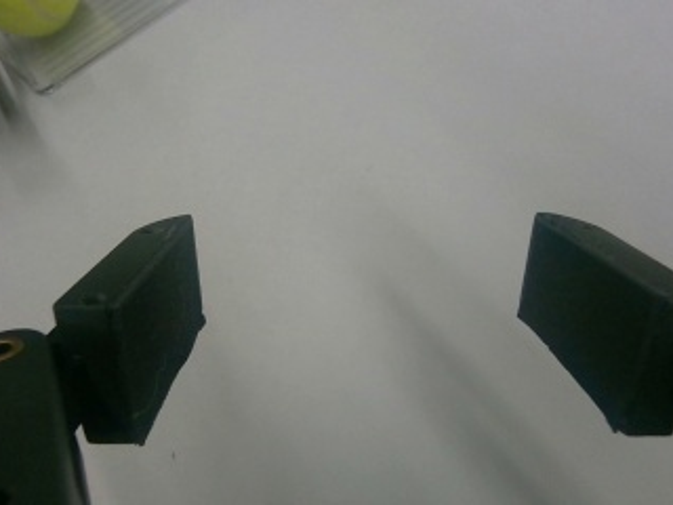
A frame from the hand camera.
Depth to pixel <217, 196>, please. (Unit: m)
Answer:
It's roughly 0.212 m from the lens.
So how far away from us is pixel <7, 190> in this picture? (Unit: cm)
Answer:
Close to 24.7 cm.
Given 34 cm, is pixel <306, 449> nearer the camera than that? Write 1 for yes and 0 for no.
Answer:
1
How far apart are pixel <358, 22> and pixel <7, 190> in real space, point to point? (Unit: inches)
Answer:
I get 8.4 in.
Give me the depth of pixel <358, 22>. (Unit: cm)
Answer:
Depth: 24.8 cm.
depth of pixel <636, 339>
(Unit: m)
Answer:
Around 0.073 m.
